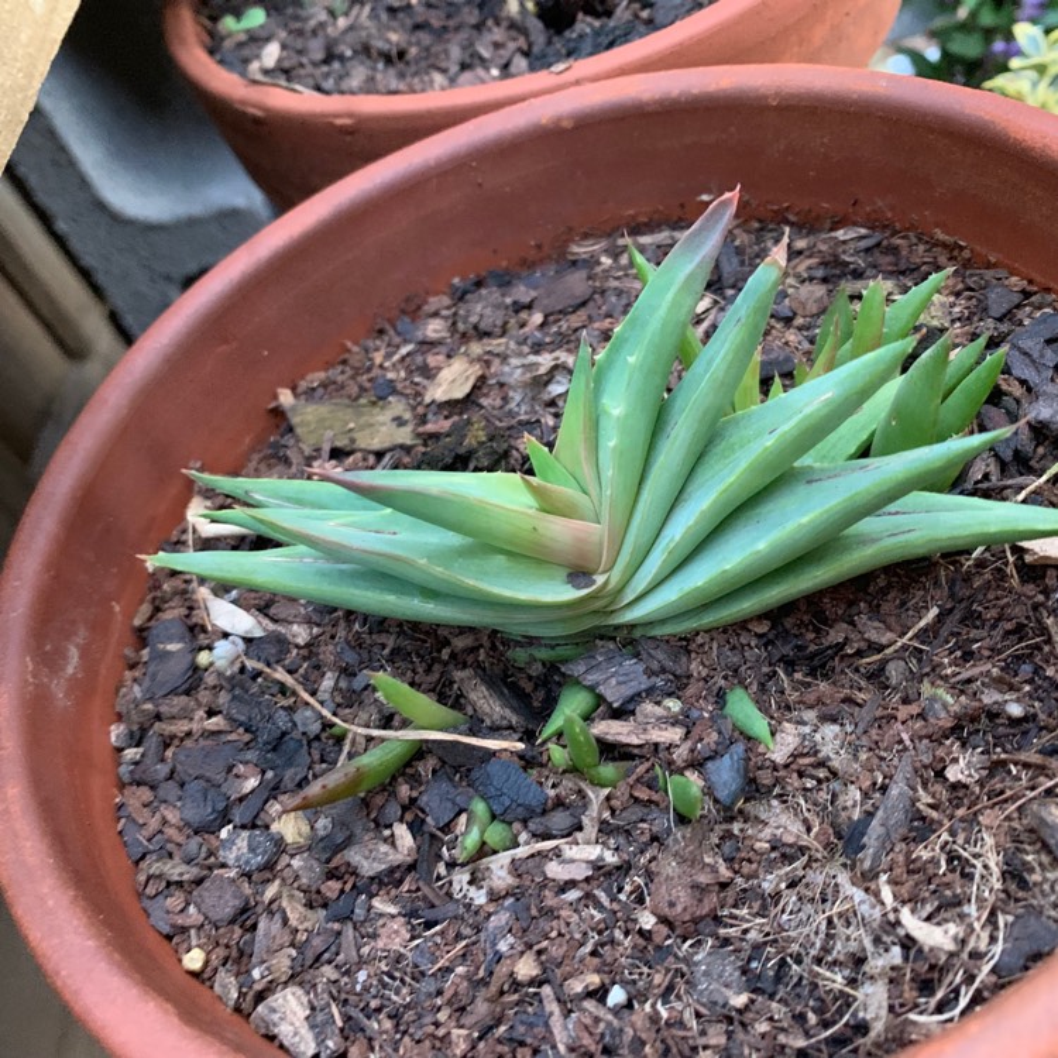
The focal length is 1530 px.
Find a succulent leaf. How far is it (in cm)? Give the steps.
Position in the image: (794, 521)
Opposite edges: (614, 617), (1003, 430)
Size in the image = sqrt((1003 - 614)^2 + (617 - 430)^2) = 432 px
Physical size: about 10.0 cm
Distance from the camera = focal length * physical size / size in the image = 1530 * 10.0 / 432 = 35.4 cm
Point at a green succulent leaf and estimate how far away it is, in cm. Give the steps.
Position in the image: (648, 367)
Opposite edges: (603, 564), (724, 195)
Size in the image = sqrt((724 - 603)^2 + (564 - 195)^2) = 388 px
Physical size: about 9.3 cm
Distance from the camera = focal length * physical size / size in the image = 1530 * 9.3 / 388 = 36.7 cm
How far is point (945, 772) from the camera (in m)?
0.36
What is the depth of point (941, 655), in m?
0.38
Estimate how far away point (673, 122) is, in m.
0.48
